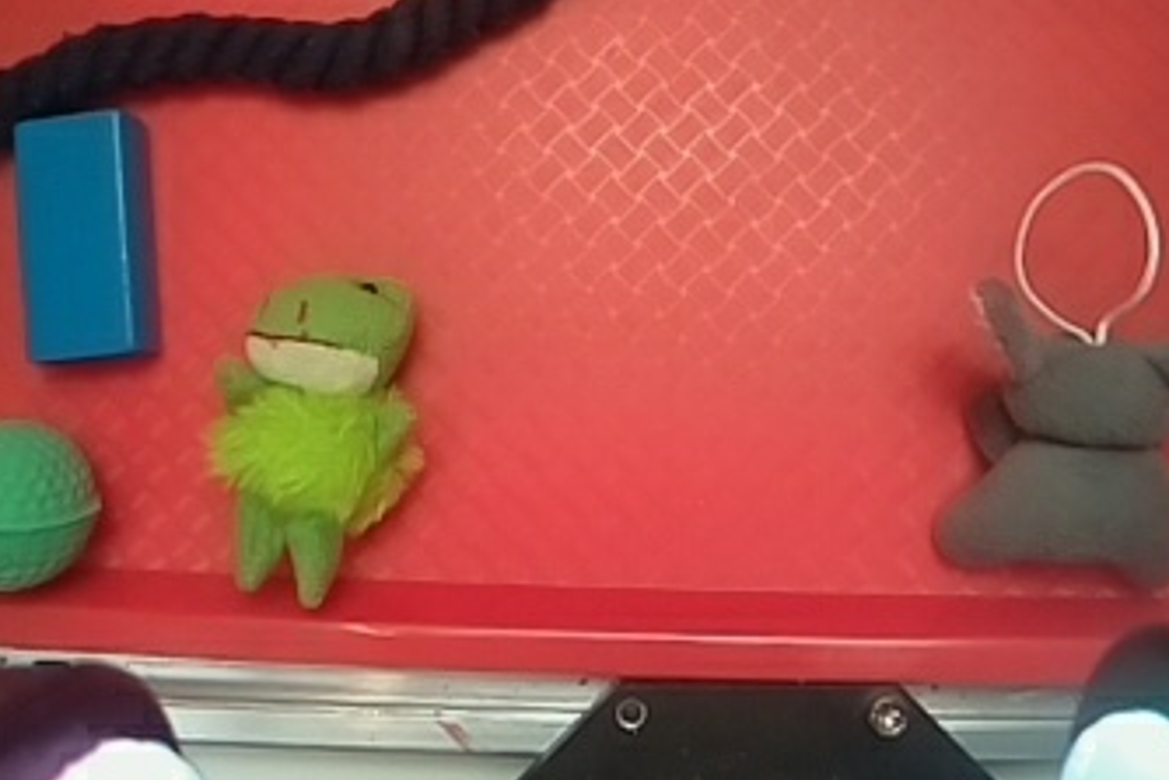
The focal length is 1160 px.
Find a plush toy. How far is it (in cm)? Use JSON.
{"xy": [323, 428], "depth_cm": 26.6}
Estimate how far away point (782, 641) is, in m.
0.27
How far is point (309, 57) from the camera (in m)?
0.29
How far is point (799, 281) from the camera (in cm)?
29.1
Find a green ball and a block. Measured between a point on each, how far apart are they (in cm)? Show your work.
Green ball: pixel (5, 501), depth ~ 26.4 cm
Block: pixel (92, 239), depth ~ 28.4 cm
Offset in the image plane ~ 6.4 cm
Depth offset = 28.4 - 26.4 = 2.0 cm
Straight-line distance = sqrt(offset in the image plane**2 + depth offset**2) = sqrt(6.4**2 + 2.0**2) = 6.7 cm
